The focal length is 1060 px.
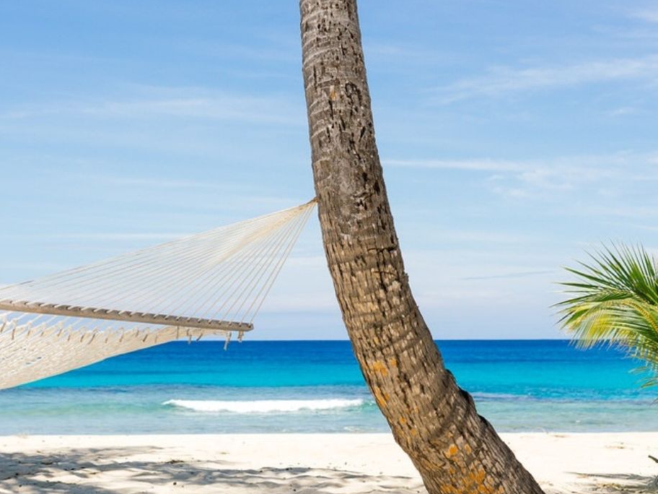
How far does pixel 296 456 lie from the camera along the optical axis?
5.94 metres

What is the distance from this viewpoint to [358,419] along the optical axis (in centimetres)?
1205

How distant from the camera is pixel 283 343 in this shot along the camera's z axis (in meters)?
44.2

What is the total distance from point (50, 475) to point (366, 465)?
1.64m

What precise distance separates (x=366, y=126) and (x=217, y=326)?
3.56ft

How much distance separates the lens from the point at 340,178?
2388mm

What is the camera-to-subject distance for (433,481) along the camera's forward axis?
2.50 metres

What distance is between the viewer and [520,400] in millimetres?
15549

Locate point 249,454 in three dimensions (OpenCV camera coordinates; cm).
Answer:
(-46, 118, 605)

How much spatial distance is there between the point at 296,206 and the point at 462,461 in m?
0.72

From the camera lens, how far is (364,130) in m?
2.43

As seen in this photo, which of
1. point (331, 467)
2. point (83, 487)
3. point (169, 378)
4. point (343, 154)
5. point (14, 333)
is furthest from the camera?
point (169, 378)

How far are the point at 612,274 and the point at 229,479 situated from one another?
195 cm

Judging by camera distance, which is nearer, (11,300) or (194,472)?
(11,300)

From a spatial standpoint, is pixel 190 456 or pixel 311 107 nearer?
pixel 311 107

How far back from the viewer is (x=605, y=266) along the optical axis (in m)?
4.72

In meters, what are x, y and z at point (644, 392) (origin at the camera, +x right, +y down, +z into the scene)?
(5.00, 2.30, 17.05)

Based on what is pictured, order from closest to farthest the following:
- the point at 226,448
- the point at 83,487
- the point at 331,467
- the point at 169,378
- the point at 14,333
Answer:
1. the point at 14,333
2. the point at 83,487
3. the point at 331,467
4. the point at 226,448
5. the point at 169,378

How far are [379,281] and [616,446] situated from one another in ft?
15.9

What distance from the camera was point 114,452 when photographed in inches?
236

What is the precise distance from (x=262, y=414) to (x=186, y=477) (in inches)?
330

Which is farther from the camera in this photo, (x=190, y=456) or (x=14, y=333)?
(x=190, y=456)

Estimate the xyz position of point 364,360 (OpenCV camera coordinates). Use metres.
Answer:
(0.08, 0.26, 2.43)
